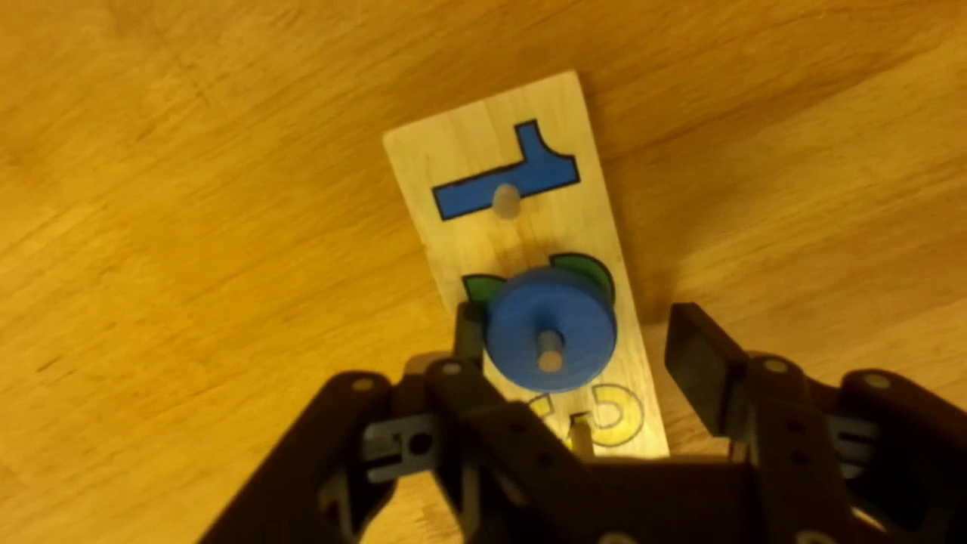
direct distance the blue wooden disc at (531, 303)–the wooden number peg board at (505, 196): 0.031 m
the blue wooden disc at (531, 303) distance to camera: 0.157 m
